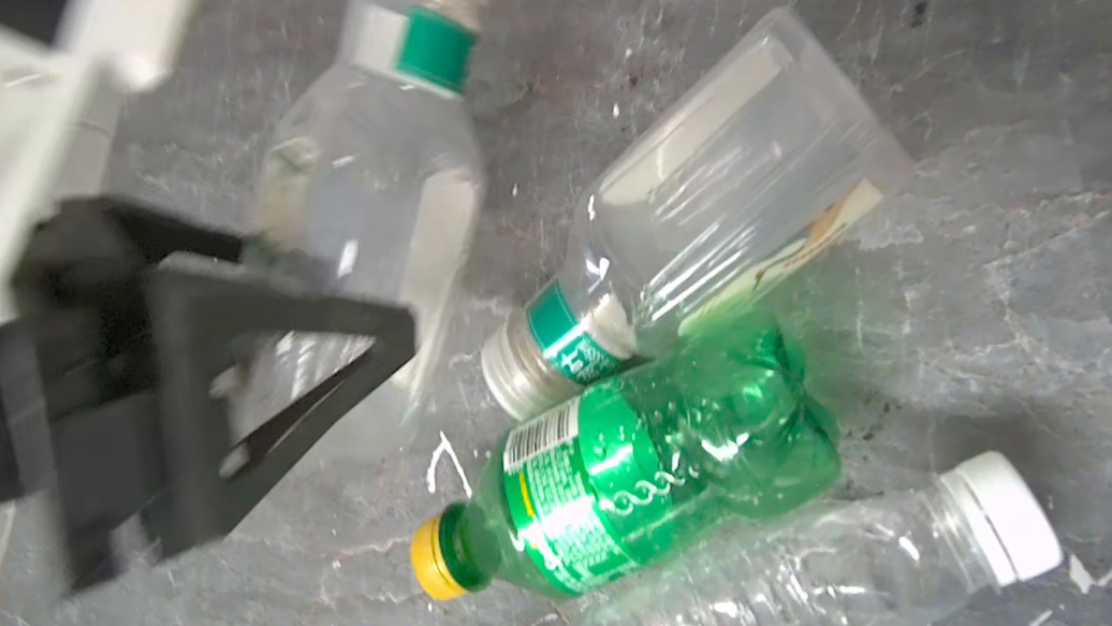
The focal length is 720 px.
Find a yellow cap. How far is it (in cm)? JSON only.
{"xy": [425, 552], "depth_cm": 27.5}
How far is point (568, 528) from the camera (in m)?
0.233
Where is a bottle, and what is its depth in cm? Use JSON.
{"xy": [769, 162], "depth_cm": 21.5}
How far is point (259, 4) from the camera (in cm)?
44.7
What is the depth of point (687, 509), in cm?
22.7
